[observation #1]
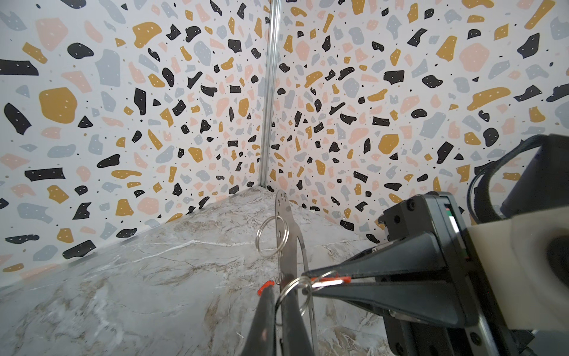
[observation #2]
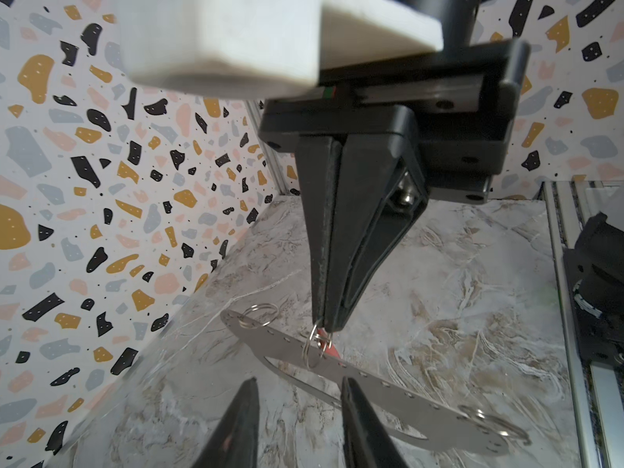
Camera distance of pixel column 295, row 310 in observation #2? 539 mm
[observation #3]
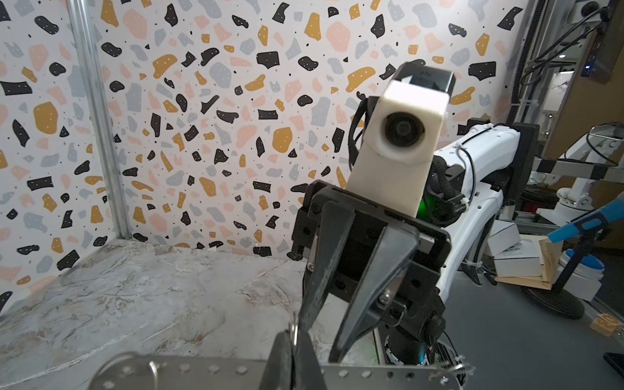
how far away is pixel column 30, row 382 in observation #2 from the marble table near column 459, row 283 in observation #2 786 mm
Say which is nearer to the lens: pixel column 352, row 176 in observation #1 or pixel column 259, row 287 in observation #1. Pixel column 259, row 287 in observation #1
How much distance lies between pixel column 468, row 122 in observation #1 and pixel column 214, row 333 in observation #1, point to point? 781 mm
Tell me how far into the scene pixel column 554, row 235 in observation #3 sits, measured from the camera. 623 mm
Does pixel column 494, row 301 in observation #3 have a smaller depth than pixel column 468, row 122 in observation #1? No
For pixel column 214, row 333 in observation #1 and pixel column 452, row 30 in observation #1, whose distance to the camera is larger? Pixel column 452, row 30 in observation #1
